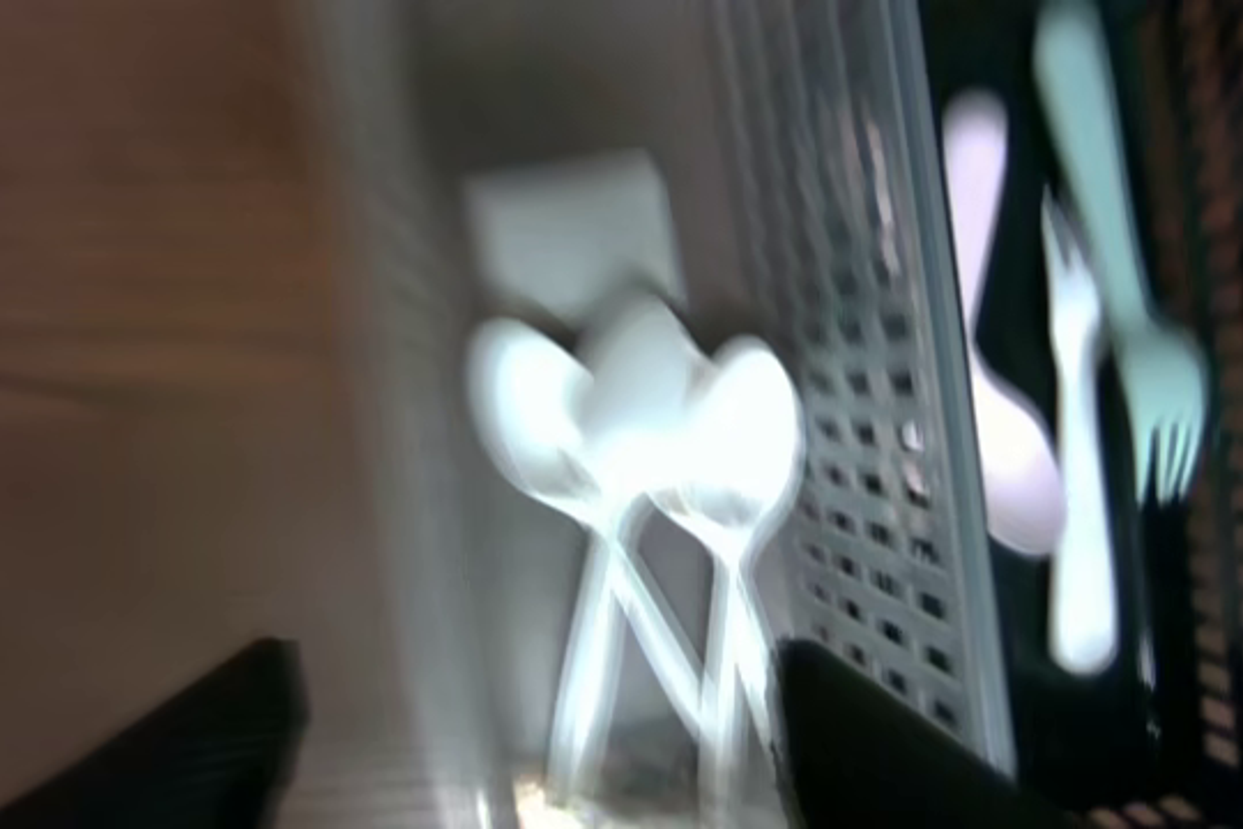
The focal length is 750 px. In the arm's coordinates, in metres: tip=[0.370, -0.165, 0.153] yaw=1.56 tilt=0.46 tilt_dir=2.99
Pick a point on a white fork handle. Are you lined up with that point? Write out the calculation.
White fork handle: at (1076, 77)
Spot straight below the gripper: (496, 514)
Gap right in the image ≈ 0.191 m
Gap up in the image ≈ 0.149 m
Image right, in the arm's axes = (cos(yaw), sin(yaw)) = (cos(1.56), sin(1.56)) = (0.011, 1.000)
Image up, in the arm's axes = (-sin(yaw), cos(yaw)) = (-1.000, 0.011)
Move = gap right × image right + gap up × image up = 0.191 × (0.011, 1.000) + 0.149 × (-1.000, 0.011) = (-0.147, 0.193) m
Target = tip + move = (0.370, -0.165) + (-0.147, 0.193) = (0.223, 0.028) m
Distance to move = √((-0.147)² + 0.193²) = 0.243 m
Lined up (within 0.02 m)? 0.243 ≥ 0.02, so no
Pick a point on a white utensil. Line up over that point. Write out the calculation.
White utensil: at (1018, 464)
Spot straight below the gripper: (496, 514)
Gap right in the image ≈ 0.178 m
Gap up in the image ≈ 0.019 m
Image right, in the arm's axes = (cos(yaw), sin(yaw)) = (cos(1.56), sin(1.56)) = (0.011, 1.000)
Image up, in the arm's axes = (-sin(yaw), cos(yaw)) = (-1.000, 0.011)
Move = gap right × image right + gap up × image up = 0.178 × (0.011, 1.000) + 0.019 × (-1.000, 0.011) = (-0.017, 0.178) m
Target = tip + move = (0.370, -0.165) + (-0.017, 0.178) = (0.353, 0.013) m
Distance to move = √((-0.017)² + 0.178²) = 0.179 m
Lined up before the move (within 0.02 m)? 0.179 ≥ 0.02, so no
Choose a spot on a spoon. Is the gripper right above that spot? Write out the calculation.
Spoon: at (742, 445)
Spot straight below the gripper: (496, 514)
Gap right in the image ≈ 0.085 m
Gap up in the image ≈ 0.024 m
Image right, in the arm's axes = (cos(yaw), sin(yaw)) = (cos(1.56), sin(1.56)) = (0.011, 1.000)
Image up, in the arm's axes = (-sin(yaw), cos(yaw)) = (-1.000, 0.011)
Move = gap right × image right + gap up × image up = 0.085 × (0.011, 1.000) + 0.024 × (-1.000, 0.011) = (-0.023, 0.085) m
Target = tip + move = (0.370, -0.165) + (-0.023, 0.085) = (0.347, -0.080) m
Distance to move = √((-0.023)² + 0.085²) = 0.088 m
Lined up (within 0.02 m)? 0.088 ≥ 0.02, so no
